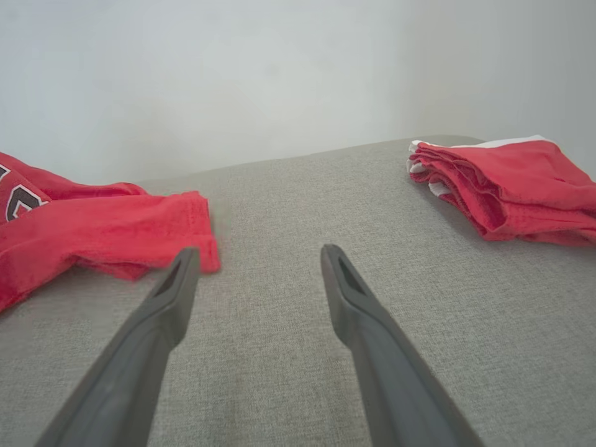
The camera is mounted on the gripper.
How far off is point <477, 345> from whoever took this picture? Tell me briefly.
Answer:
The camera's distance to point <477, 345> comes out to 174 millimeters.
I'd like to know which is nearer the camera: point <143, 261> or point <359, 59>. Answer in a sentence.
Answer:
Of the two, point <143, 261> and point <359, 59>, the one nearest the camera is point <143, 261>.
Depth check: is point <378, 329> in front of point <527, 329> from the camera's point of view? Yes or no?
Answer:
Yes.
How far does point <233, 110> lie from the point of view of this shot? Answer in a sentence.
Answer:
Relative to the camera, point <233, 110> sits at a depth of 561 millimeters.
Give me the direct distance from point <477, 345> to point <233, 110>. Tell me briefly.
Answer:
As the crow flies, point <477, 345> to point <233, 110> is 522 millimeters.
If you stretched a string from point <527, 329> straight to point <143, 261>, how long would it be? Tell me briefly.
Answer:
The distance from point <527, 329> to point <143, 261> is 246 millimeters.
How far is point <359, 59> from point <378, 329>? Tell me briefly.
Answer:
Point <359, 59> and point <378, 329> sit about 575 millimeters from each other.
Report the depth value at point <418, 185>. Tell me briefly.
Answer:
Point <418, 185> sits 321 millimeters from the camera.
